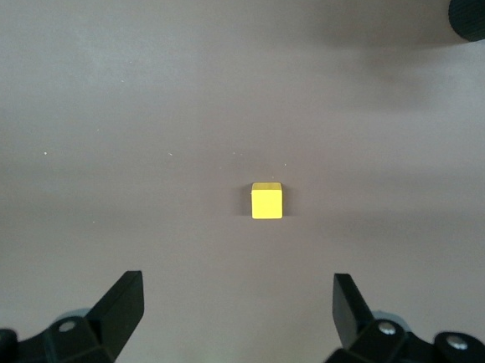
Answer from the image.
<question>Before I pick it up, is the yellow block wider than 0.072 m?
(A) No
(B) Yes</question>
<answer>A</answer>
<question>What distance is the yellow block from the camera at?
(A) 0.253 m
(B) 0.522 m</question>
<answer>B</answer>
